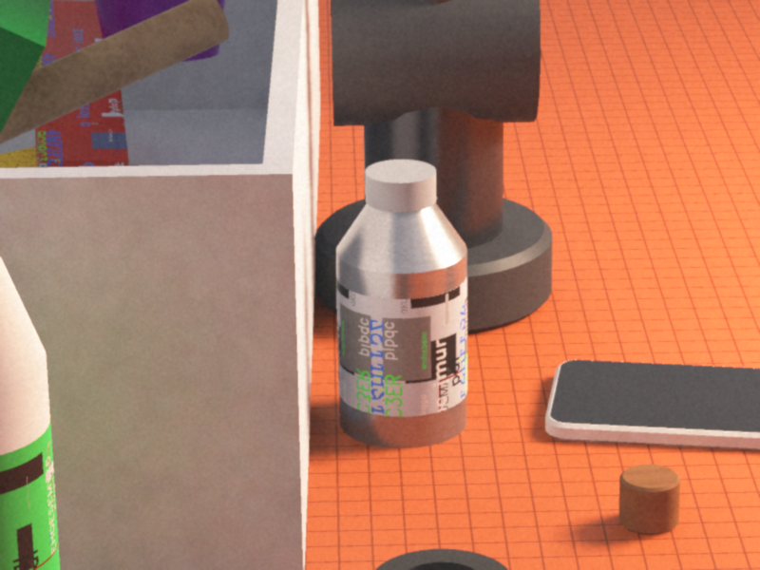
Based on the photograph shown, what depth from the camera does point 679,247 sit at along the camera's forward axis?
4.516 feet

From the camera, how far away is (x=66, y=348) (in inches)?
39.49

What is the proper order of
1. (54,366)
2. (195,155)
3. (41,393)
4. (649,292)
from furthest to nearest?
(195,155)
(649,292)
(54,366)
(41,393)

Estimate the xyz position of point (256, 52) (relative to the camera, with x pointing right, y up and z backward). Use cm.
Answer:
(-7.2, 13.5, -157.4)

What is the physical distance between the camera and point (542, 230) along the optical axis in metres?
1.303

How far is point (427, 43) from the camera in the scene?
123.0 centimetres

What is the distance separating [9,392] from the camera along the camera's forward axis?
884 millimetres

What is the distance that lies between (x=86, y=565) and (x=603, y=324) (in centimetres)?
34.1

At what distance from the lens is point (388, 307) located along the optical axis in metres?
1.135

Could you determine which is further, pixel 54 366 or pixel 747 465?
pixel 747 465

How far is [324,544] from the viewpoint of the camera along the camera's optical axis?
3.531 ft

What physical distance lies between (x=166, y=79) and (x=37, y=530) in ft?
2.296

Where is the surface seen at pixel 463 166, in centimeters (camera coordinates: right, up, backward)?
(3.9, 5.5, -126.5)

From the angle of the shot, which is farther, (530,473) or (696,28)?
(696,28)

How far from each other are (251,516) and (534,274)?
29.6cm

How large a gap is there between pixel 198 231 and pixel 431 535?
17.7 centimetres

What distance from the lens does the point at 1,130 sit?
122.6 cm
